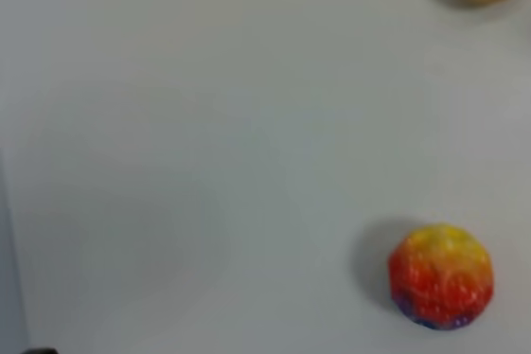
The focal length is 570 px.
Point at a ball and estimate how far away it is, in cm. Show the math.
Position in the image: (442, 276)
Edge pixels: (401, 241), (480, 313)
Size in pixels = sqrt((480 - 401)^2 + (313 - 241)^2) = 107 px
Actual size ≈ 6.6 cm
Depth = focal length * actual size / size in pixels = 570 * 6.6 / 107 = 35.2 cm
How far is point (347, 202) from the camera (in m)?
0.422
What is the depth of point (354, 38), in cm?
44.1
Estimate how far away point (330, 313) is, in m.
0.412
